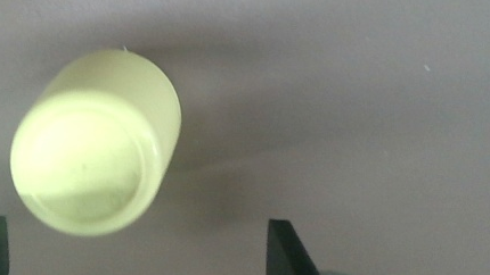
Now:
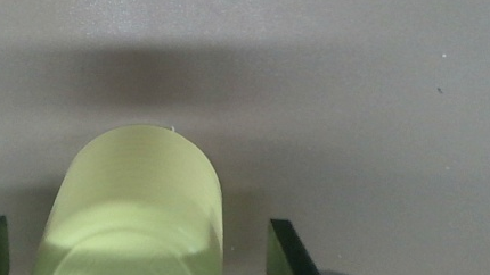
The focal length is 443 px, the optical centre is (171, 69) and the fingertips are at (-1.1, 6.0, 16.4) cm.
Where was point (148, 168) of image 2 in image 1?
[104, 73]
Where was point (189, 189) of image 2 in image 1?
[140, 85]
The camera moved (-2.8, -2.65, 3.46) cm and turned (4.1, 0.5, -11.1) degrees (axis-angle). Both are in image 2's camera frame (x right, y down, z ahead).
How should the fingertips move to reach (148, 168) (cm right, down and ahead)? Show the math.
Match in image 1: (104, 73)
Lens distortion: small
With the camera's turn undone = (104, 73) rotated by (-4.1, -0.5, 11.1) degrees = (97, 91)
Parallax in y = 91 − 168 = -77 px
Pixels from centre = 91 − 69 = 22 px
Depth = (focal length × move down − pixels from centre × move ahead) ÷ parallax = (443 × (-2.65) − 22 × 3.46) ÷ (-77) = (-1173.95 − 76.12) ÷ (-77) = -1250.07 ÷ (-77) = 16.2 cm
Right of the camera = (x − centre x) × depth ÷ focal length = (148 − 171) × 16.2 ÷ 443 = -0.8 cm
Down from the camera = (y − centre y) × depth ÷ focal length = (168 − 69) × 16.2 ÷ 443 = 3.6 cm
Offset = (right, down, depth) − fingertips = (-0.8, 3.6, 16.2) − (-1.1, 6.0, 16.4) = (0.3, -2.4, -0.2) cm
Between the fingers? no
